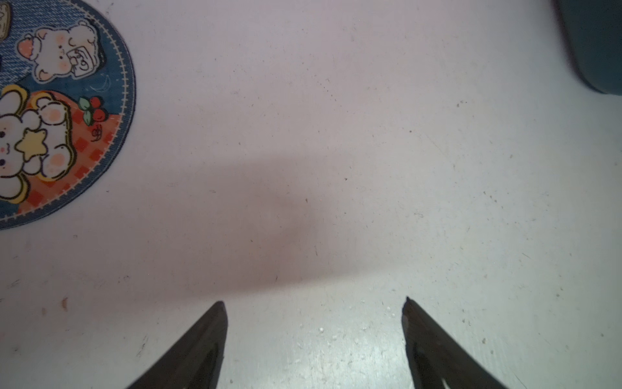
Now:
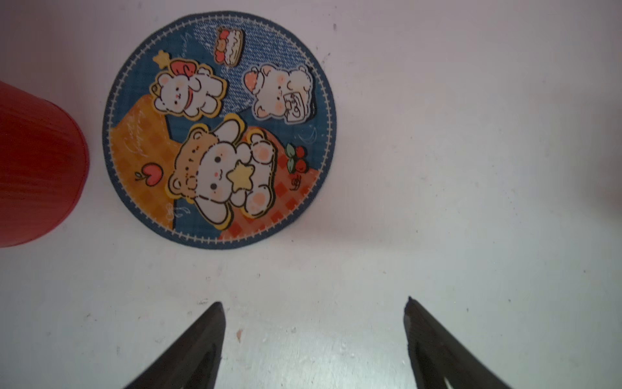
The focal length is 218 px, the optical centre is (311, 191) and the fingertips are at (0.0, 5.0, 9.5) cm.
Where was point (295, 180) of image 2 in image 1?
[95, 131]
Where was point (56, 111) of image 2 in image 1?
out of view
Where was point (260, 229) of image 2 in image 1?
[65, 189]
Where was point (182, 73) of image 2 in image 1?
out of view
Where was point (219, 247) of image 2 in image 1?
[21, 221]
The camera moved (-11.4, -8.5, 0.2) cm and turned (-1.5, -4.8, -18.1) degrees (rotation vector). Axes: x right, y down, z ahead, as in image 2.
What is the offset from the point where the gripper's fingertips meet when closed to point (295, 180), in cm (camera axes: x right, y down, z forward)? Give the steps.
In image 1: (95, 131)
Lens distortion: small
With the camera's turn undone = (95, 131) rotated by (1.5, 4.8, 18.1) degrees = (154, 72)
Parallax in x = 154 - 295 = -141 px
Pixels from centre = 154 - 311 = -157 px
Depth = (focal length · move right - pixels from centre · move ahead) / parallax = (218 · (-11.4) - (-157) · 0.2) / (-141) = (-2485.2 - (-31.4)) / (-141) = -2453.8 / (-141) = 17.4 cm
Right of the camera = (x - centre x) · depth / focal length = (295 - 311) · 17.4 / 218 = -1.3 cm
Down from the camera = (y - centre y) · depth / focal length = (180 - 191) · 17.4 / 218 = -0.9 cm
From the fingertips = (right, down, depth) - fingertips = (-1.3, -0.9, 17.4) - (0.0, 5.0, 9.5) = (-1.3, -5.9, 7.9) cm
Between the fingers? no
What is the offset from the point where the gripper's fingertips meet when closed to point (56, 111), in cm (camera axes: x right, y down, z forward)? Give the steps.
In image 1: out of view, so can't triangulate
Depth by eye ≈ 16.1 cm
Right of the camera ≈ -18.9 cm
Down from the camera ≈ -5.5 cm
From the fingertips = (right, down, depth) - fingertips = (-18.9, -5.5, 16.1) - (0.0, 5.0, 9.5) = (-18.9, -10.5, 6.6) cm
Between the fingers? no
